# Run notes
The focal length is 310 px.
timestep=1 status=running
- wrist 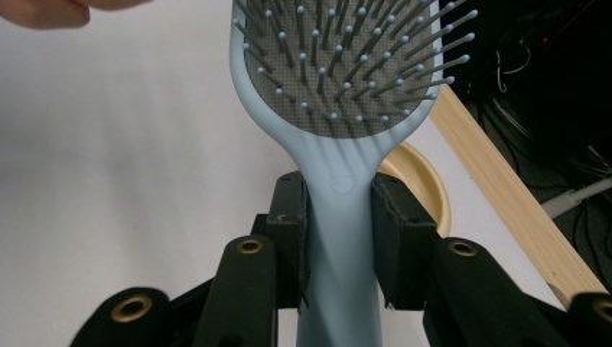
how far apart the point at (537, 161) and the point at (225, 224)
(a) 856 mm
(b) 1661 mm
(b) 1661 mm
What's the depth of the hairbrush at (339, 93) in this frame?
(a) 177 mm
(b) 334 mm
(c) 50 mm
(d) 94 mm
(d) 94 mm
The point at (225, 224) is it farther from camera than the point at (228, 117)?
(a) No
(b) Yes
(a) No
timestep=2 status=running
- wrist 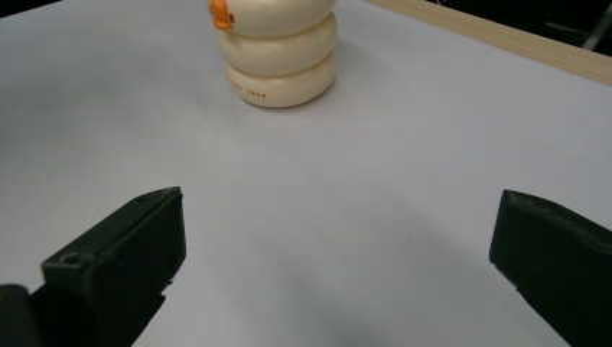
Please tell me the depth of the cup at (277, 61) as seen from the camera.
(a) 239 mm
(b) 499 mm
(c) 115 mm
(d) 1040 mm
(a) 239 mm
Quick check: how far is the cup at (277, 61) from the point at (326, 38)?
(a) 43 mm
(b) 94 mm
(a) 43 mm
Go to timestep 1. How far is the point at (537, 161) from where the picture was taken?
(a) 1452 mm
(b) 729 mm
(a) 1452 mm
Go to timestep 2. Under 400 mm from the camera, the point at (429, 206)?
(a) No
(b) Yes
(b) Yes
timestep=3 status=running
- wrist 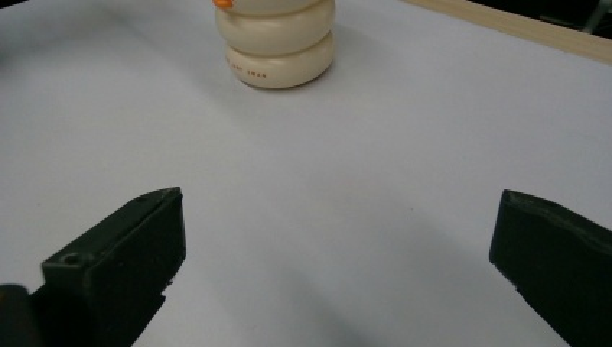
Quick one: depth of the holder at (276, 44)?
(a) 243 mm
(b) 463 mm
(a) 243 mm
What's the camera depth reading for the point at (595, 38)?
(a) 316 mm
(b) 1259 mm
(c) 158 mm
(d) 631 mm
(a) 316 mm
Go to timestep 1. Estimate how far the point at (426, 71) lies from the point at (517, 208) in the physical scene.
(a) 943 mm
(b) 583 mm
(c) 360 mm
(c) 360 mm
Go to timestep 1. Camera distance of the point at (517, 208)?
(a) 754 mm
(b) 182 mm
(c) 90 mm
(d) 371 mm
(d) 371 mm
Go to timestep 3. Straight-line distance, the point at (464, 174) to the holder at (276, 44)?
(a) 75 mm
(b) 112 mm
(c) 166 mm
(c) 166 mm
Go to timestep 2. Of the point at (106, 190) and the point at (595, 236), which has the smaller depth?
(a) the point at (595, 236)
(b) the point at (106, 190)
(a) the point at (595, 236)
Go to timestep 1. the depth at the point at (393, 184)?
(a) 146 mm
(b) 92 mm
(b) 92 mm
